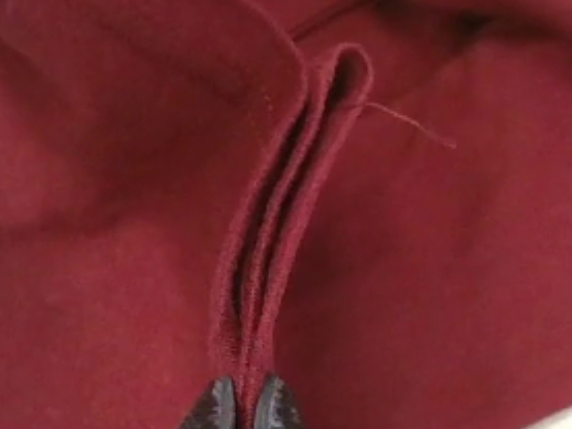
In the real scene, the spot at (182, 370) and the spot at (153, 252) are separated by 33 millimeters, point to point.
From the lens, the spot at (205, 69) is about 206 millimeters away.
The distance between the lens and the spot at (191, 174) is 219 millimeters.
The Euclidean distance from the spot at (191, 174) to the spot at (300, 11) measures 70 millimeters.
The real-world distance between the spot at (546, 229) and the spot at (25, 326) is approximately 155 millimeters.
